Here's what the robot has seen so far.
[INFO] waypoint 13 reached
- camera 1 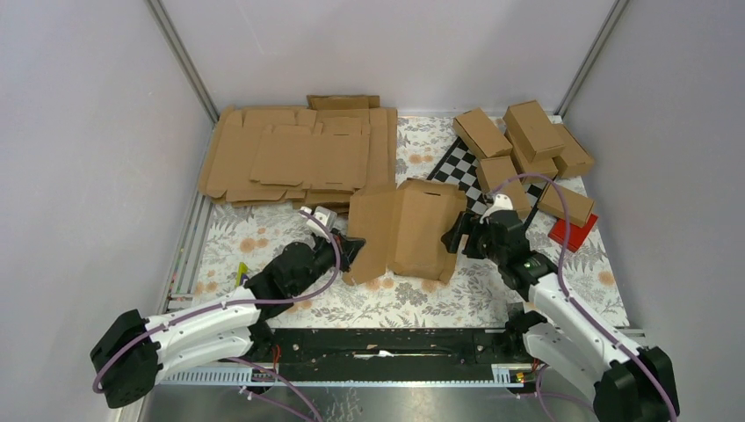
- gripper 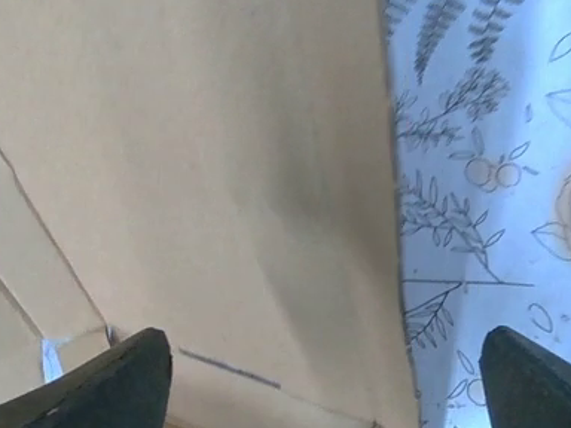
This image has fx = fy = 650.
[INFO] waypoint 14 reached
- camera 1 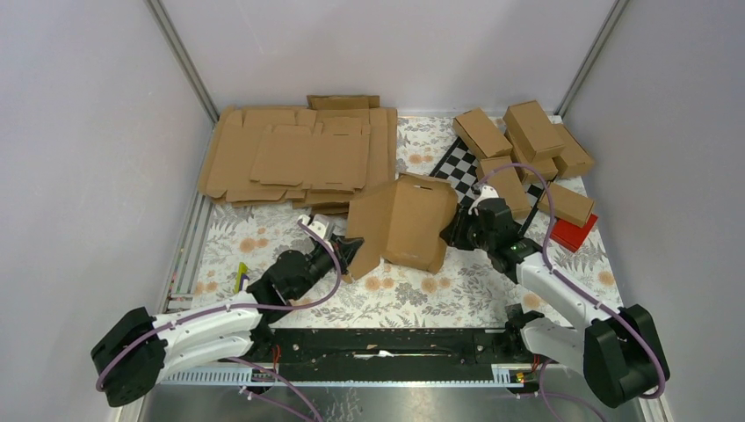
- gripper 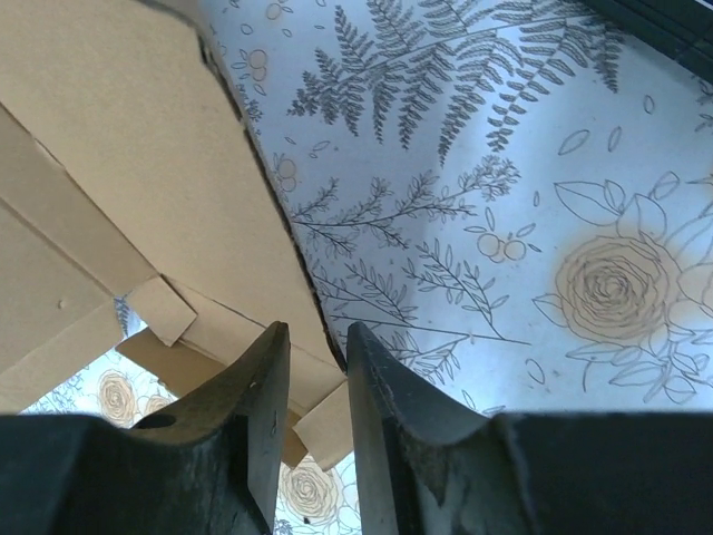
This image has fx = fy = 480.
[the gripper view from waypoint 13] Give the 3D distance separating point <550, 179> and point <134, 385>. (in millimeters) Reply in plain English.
Straight line: 156 mm.

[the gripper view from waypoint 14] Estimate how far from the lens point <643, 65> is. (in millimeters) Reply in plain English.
180 mm.

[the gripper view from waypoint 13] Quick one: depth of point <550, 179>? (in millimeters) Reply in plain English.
It's roughly 211 mm from the lens.

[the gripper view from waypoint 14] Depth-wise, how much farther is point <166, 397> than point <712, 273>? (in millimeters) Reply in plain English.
Around 109 mm deeper.

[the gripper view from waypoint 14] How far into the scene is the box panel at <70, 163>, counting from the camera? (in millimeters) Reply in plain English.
Close to 182 mm.

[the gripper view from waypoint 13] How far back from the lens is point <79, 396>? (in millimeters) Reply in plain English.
Roughly 99 mm.

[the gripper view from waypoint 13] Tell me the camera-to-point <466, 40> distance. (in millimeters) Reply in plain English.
About 229 mm from the camera.

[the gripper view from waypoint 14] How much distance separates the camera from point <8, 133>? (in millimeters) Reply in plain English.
About 170 mm.

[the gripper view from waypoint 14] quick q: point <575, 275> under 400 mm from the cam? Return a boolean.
True

